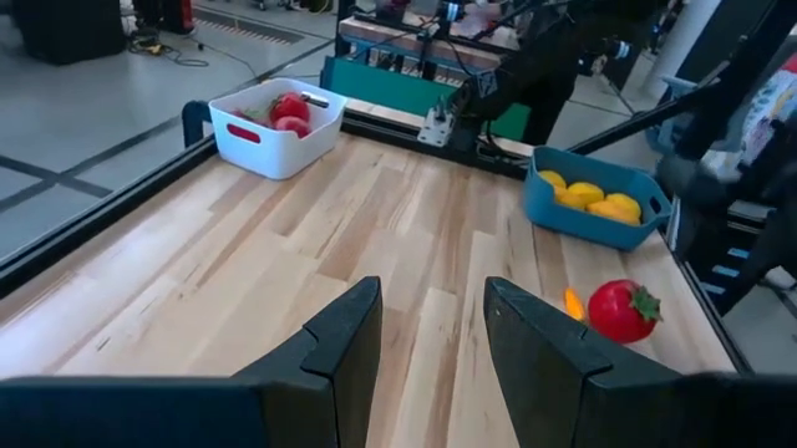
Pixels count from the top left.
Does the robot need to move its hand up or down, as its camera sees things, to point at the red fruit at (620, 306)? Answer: Down.
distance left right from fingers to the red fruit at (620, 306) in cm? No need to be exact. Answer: Right 22 cm.
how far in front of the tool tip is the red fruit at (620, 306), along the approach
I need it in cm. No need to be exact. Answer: 27 cm.
